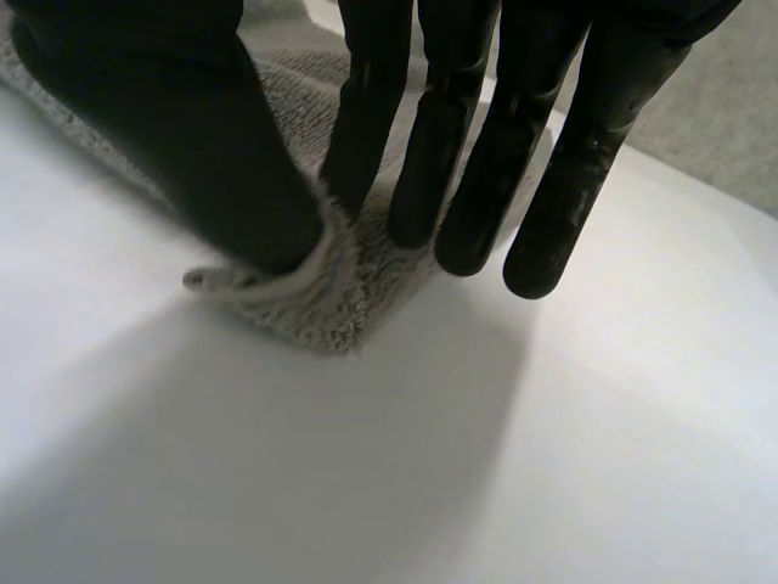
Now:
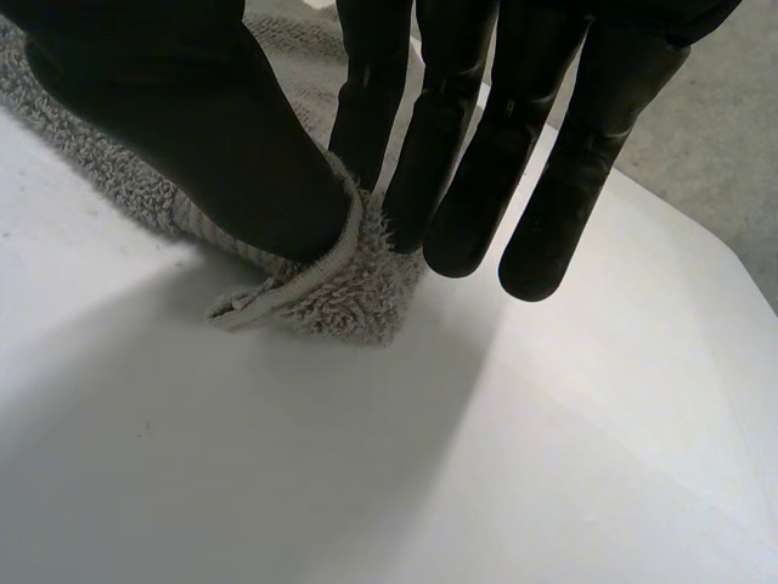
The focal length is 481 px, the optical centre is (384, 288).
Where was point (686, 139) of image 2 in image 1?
[727, 120]
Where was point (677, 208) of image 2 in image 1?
[725, 192]
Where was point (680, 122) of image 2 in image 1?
[719, 104]
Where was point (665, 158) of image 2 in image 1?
[707, 142]
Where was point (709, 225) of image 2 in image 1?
[761, 206]
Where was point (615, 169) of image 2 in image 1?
[655, 159]
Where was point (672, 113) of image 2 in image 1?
[711, 96]
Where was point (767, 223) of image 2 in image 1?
out of view
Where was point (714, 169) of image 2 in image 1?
[761, 148]
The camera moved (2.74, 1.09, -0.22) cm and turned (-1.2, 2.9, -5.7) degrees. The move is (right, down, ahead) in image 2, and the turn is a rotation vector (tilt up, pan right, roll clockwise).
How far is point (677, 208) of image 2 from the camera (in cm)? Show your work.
In image 1: (725, 192)
Lens distortion: small
With the camera's turn undone = (725, 192) rotated by (1.2, -2.9, 5.7) degrees = (699, 217)
Parallax in x = 699 − 677 = 22 px
Pixels from centre = 699 − 384 = 315 px
Depth = (focal length × move right − pixels from centre × move ahead) / parallax = (481 × 2.74 − 315 × (-0.22)) / 22 = (1317.94 − (-69.3)) / 22 = 1387.24 / 22 = 63.1 cm
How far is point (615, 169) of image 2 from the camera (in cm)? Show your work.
In image 1: (655, 159)
Lens distortion: small
With the camera's turn undone = (655, 159) rotated by (1.2, -2.9, 5.7) degrees = (637, 178)
Parallax in x = 637 − 615 = 22 px
Pixels from centre = 637 − 384 = 253 px
Depth = (focal length × move right − pixels from centre × move ahead) / parallax = (481 × 2.74 − 253 × (-0.22)) / 22 = (1317.94 − (-55.66)) / 22 = 1373.6 / 22 = 62.4 cm
